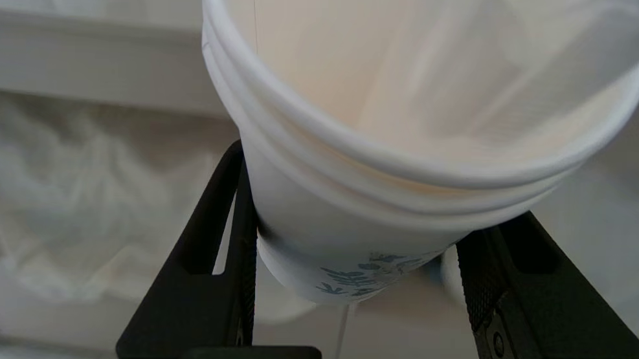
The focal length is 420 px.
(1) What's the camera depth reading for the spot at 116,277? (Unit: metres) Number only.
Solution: 0.755
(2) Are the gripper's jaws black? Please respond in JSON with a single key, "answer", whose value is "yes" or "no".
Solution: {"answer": "yes"}
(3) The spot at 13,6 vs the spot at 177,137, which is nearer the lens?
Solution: spot at 13,6
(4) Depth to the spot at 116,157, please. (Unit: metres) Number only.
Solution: 0.699
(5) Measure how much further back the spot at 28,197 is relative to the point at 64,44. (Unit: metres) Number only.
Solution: 0.327
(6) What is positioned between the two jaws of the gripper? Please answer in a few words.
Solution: Stacked white paper cups
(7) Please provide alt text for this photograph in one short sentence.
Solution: A gripper holds a stack of white paper cups in front of a pale, blurry background.
